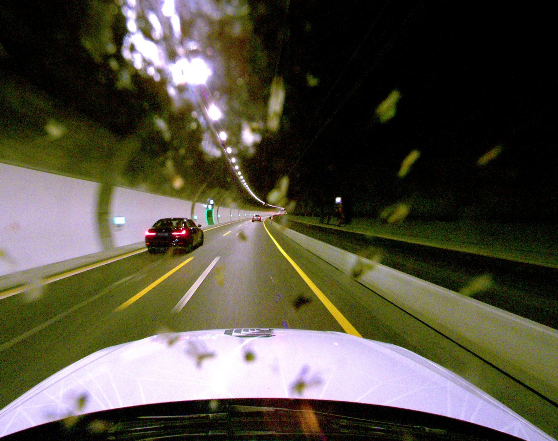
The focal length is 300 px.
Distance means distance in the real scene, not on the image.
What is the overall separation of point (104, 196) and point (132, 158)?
2.38 meters

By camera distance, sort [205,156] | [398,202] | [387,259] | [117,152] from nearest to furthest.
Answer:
[387,259], [117,152], [398,202], [205,156]

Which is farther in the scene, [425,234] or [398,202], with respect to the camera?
[398,202]

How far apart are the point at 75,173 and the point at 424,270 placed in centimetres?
1199

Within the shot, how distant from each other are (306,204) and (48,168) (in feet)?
174

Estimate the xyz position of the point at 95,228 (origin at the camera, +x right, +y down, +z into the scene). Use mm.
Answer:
(-8130, 363, 12631)

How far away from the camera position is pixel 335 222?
37.3 metres

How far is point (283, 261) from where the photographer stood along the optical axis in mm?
9818

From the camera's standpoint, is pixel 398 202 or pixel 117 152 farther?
pixel 398 202

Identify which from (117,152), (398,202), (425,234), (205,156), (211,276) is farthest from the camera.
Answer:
(205,156)

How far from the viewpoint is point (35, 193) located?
8910 mm

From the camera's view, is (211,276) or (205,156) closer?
(211,276)

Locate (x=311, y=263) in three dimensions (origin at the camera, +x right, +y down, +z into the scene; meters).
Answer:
(0.92, 1.30, 9.62)

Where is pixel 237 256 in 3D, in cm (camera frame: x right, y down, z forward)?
(-156, 129, 1108)

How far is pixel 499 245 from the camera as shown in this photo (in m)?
12.9

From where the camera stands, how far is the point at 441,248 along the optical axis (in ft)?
44.8

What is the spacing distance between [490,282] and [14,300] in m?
9.52

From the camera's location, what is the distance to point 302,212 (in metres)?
69.0

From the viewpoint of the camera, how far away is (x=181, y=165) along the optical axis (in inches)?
857

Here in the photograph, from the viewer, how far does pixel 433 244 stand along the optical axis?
15.0m

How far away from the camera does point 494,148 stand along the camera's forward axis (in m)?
12.7

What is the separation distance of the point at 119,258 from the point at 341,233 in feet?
56.0

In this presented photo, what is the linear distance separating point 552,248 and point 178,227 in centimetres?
1237
